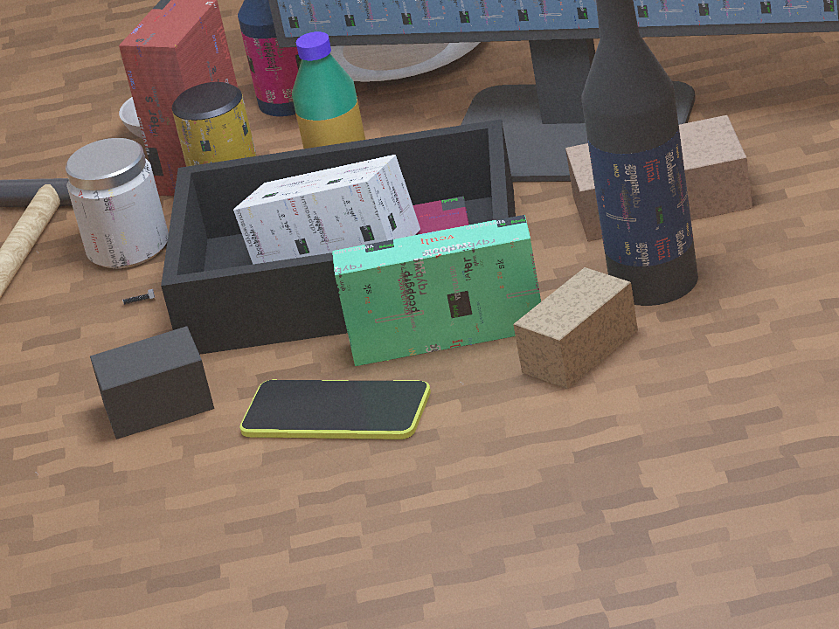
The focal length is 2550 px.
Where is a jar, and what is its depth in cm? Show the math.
Pixel: (116, 203)
Opposite edges: (99, 141), (132, 266)
Span in the image = sqrt((132 - 99)**2 + (266 - 141)**2) = 129 px
Physical span ~ 11.9 cm
Distance from the camera = focal length * physical span / span in the image = 2550 * 11.9 / 129 = 235.2 cm
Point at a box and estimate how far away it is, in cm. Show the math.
Pixel: (327, 211)
Opposite edges: (240, 230), (408, 194)
Span in the image = sqrt((408 - 240)**2 + (230 - 194)**2) = 172 px
Physical span ~ 15.1 cm
Distance from the camera = focal length * physical span / span in the image = 2550 * 15.1 / 172 = 223.9 cm
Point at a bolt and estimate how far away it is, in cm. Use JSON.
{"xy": [141, 298], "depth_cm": 229.5}
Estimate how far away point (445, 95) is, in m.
2.525
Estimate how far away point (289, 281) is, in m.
2.170
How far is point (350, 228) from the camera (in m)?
2.204
